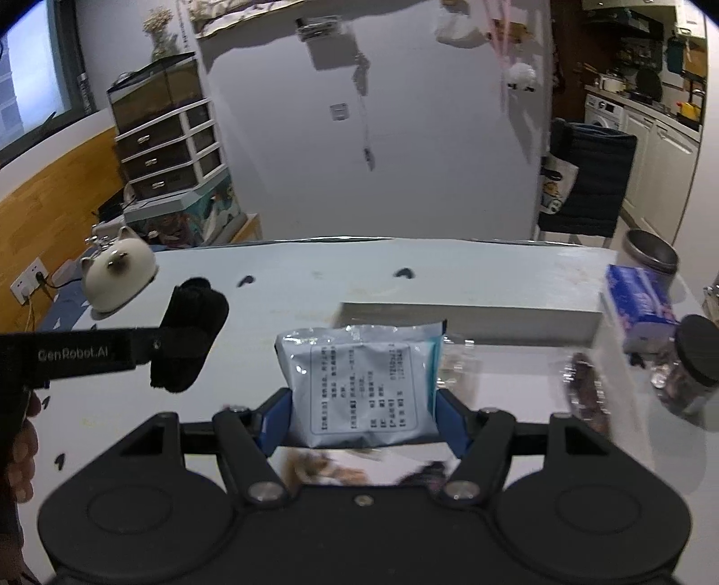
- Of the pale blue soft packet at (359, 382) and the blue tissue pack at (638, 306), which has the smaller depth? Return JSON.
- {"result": "pale blue soft packet"}
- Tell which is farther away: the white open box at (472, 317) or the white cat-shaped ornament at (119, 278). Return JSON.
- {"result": "white cat-shaped ornament"}
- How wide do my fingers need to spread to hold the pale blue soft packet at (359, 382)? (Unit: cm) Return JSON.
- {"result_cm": 6.1}
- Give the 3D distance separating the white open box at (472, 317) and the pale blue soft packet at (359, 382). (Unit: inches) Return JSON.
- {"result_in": 10.1}
